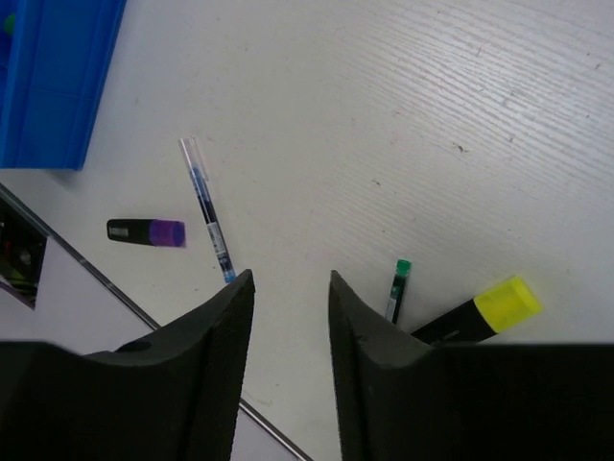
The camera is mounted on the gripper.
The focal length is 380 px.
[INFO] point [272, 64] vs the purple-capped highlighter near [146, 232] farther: purple-capped highlighter near [146, 232]
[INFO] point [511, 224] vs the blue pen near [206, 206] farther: blue pen near [206, 206]
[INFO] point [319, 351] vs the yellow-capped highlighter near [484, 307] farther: point [319, 351]
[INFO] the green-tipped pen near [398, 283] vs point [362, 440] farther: green-tipped pen near [398, 283]
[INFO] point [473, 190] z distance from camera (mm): 252
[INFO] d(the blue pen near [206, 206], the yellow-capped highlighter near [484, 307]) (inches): 9.6
